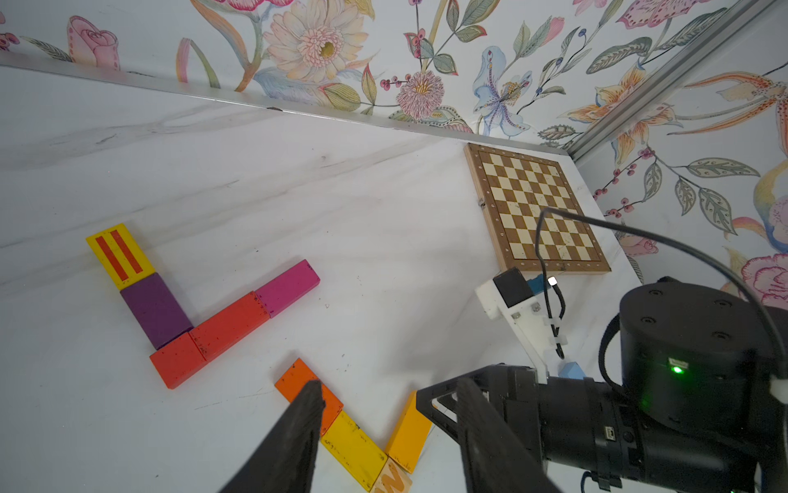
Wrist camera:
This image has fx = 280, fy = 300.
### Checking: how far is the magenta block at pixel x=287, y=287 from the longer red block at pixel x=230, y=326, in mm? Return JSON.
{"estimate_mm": 59}

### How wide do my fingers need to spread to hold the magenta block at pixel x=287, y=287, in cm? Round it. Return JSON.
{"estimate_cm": 3}

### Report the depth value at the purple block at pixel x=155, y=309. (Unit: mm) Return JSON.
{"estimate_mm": 239}

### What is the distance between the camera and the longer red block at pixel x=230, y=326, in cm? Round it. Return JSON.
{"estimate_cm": 25}

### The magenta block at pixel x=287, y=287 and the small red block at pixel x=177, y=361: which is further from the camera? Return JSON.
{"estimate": "magenta block"}

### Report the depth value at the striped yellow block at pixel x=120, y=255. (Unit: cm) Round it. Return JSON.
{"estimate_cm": 25}

